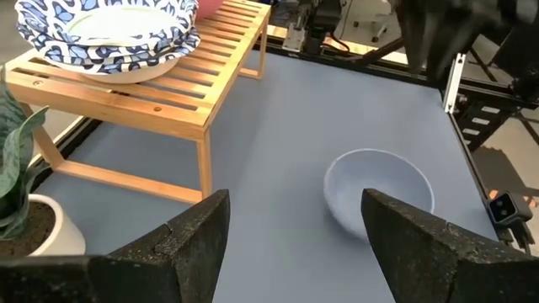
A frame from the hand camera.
(1) alignment move for the blue-patterned bowl @ (49, 16)? Answer in cm.
Solution: Shift 26.0 centimeters left and 9.7 centimeters up.
(2) How much more must the gripper move forward for its fingers to be level with the blue-patterned bowl @ (49, 16)? Answer in cm.
Solution: Approximately 23.9 centimeters.
